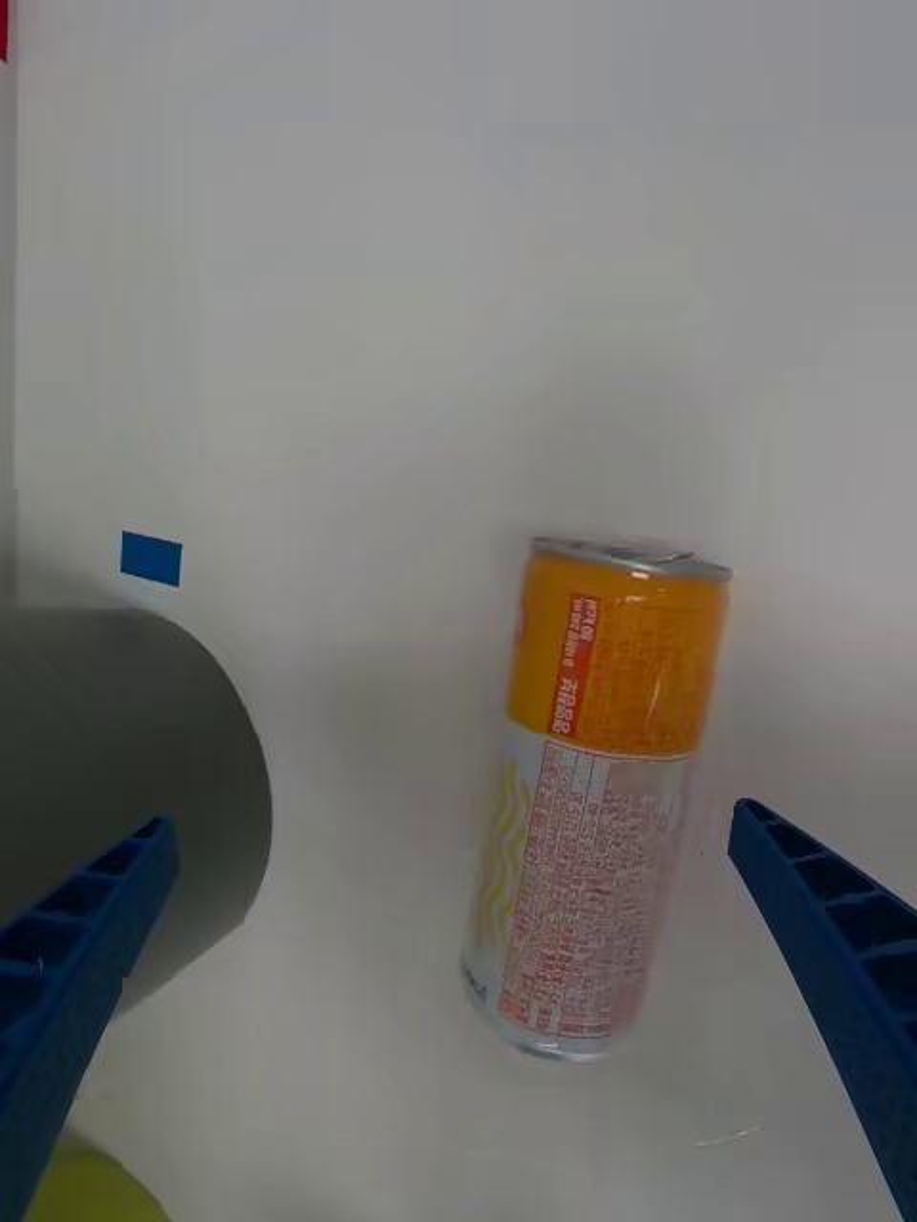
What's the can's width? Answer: Approximately 4.8 cm
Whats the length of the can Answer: Approximately 14.3 cm
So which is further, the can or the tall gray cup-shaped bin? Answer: The tall gray cup-shaped bin
